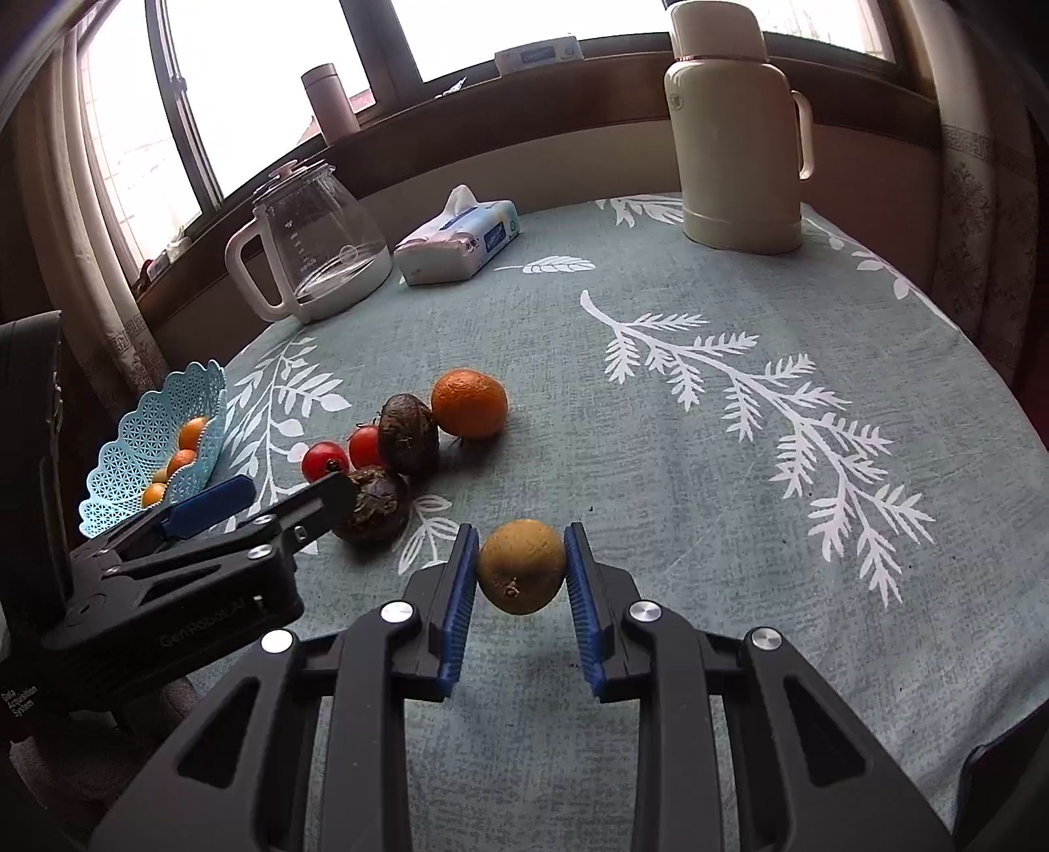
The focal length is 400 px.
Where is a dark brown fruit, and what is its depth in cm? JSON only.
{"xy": [406, 421], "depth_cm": 18.7}
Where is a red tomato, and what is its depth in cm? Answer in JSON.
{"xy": [326, 457], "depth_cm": 20.8}
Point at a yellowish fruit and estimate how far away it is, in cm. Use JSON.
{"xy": [522, 557], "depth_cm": 10.6}
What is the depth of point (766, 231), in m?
0.278
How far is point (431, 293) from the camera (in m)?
0.383
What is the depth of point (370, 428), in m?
0.212
